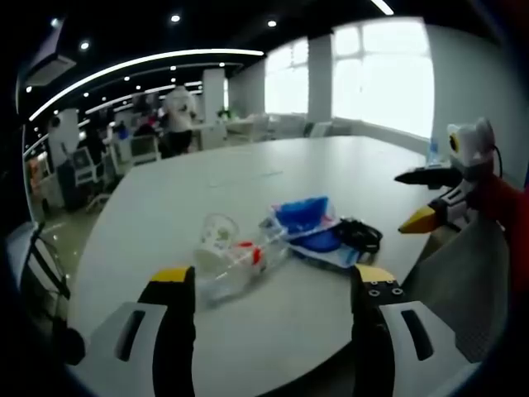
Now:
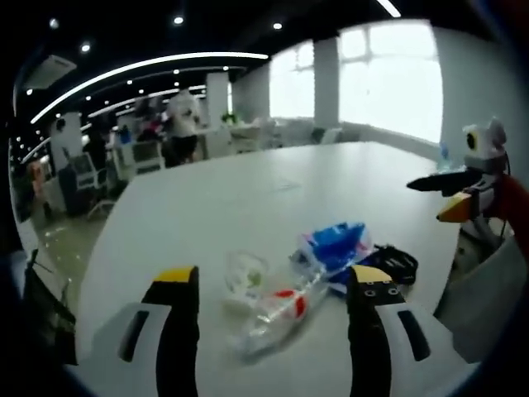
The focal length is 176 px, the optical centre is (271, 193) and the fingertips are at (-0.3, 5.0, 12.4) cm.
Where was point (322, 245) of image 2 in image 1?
[285, 211]
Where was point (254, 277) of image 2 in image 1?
[223, 233]
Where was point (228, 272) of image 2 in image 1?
[203, 230]
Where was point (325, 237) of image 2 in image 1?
[290, 207]
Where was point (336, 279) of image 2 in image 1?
[298, 243]
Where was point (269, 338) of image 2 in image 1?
[232, 286]
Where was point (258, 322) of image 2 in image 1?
[223, 269]
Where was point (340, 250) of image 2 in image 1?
[304, 218]
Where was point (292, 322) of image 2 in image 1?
[250, 270]
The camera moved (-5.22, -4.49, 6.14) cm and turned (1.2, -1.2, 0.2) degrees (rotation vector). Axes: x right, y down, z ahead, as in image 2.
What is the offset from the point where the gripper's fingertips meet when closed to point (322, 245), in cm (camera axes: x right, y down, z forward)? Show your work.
Same point in image 1: (285, 211)
Lens distortion: too large to triangulate
Depth ≈ 28.0 cm
Right of the camera ≈ 8.6 cm
Down from the camera ≈ 8.7 cm
Offset = (right, down, depth) - fingertips = (8.6, 8.7, 28.0) - (-0.3, 5.0, 12.4) = (8.9, 3.7, 15.6) cm
Would the fingertips close on that exact spot? no
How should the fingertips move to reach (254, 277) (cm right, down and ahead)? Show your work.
Same point in image 1: (223, 233)
Lens distortion: too large to triangulate
Depth ≈ 23.1 cm
Right of the camera ≈ -2.4 cm
Down from the camera ≈ 11.9 cm
Offset = (right, down, depth) - fingertips = (-2.4, 11.9, 23.1) - (-0.3, 5.0, 12.4) = (-2.1, 6.9, 10.7) cm
Would the fingertips close on that exact spot? no
